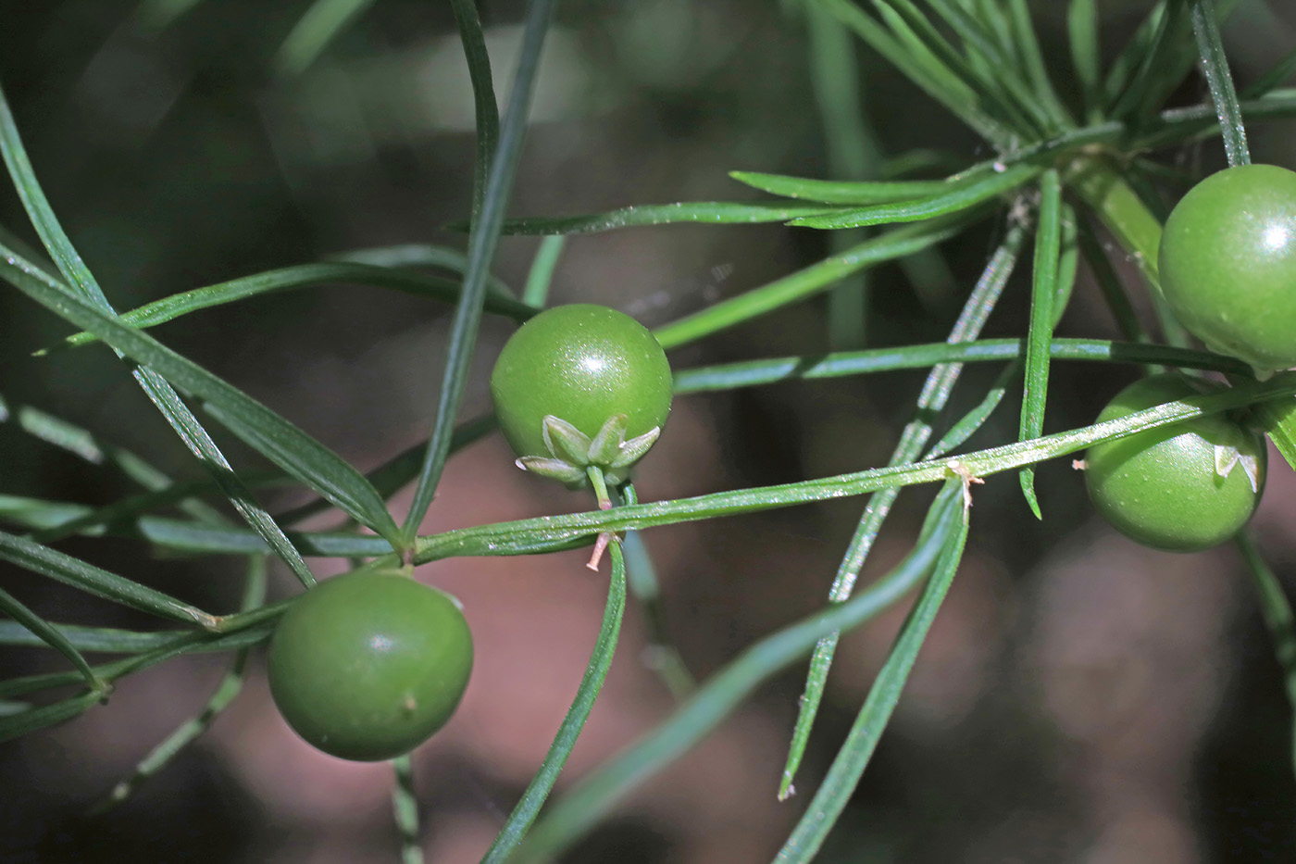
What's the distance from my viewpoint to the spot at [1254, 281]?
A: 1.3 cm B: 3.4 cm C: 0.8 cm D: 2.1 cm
B

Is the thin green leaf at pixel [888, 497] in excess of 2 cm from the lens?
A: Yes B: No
A

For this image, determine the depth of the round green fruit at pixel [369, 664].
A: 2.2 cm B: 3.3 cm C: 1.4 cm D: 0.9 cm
B

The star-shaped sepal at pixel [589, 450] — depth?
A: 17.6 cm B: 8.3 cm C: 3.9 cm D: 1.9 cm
C

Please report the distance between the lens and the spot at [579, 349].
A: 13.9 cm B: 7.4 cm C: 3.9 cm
C

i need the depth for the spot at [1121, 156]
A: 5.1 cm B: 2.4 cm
A

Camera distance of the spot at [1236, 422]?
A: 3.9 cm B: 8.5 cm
A

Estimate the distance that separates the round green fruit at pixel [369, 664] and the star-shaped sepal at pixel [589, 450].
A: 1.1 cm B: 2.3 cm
A

